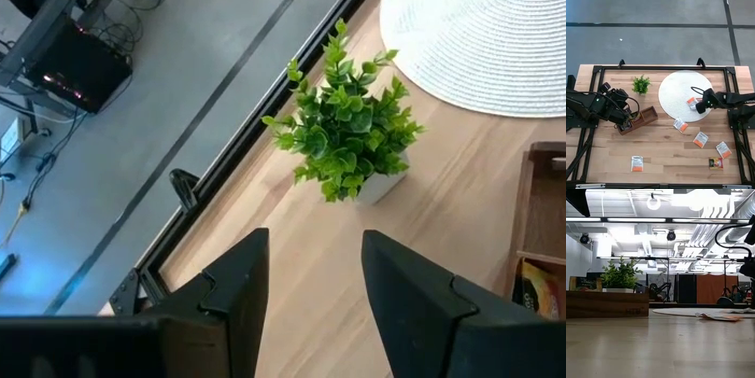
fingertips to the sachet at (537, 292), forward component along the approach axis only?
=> 8.7 cm.
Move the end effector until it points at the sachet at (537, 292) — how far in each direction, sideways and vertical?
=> Right: 14.7 cm, then down: 8.2 cm.
